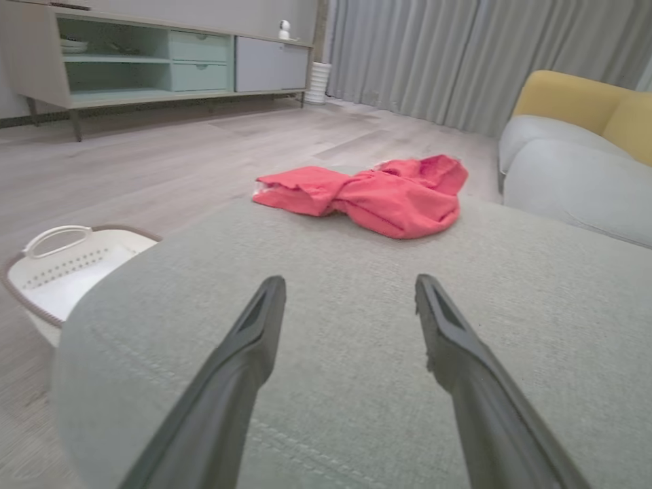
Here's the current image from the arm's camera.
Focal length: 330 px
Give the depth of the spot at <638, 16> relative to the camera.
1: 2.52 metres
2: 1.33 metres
1
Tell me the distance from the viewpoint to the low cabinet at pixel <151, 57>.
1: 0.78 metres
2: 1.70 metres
2
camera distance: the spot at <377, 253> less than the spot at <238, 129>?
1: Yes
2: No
1
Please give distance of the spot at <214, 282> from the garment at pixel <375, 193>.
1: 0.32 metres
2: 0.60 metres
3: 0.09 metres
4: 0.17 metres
4
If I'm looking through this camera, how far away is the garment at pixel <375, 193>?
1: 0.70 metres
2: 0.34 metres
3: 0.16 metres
2
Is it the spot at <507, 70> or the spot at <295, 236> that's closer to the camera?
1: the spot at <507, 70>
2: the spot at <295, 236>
2
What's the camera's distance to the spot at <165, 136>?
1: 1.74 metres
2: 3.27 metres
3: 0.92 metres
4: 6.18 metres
1
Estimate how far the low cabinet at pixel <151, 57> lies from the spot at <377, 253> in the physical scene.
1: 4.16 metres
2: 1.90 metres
2
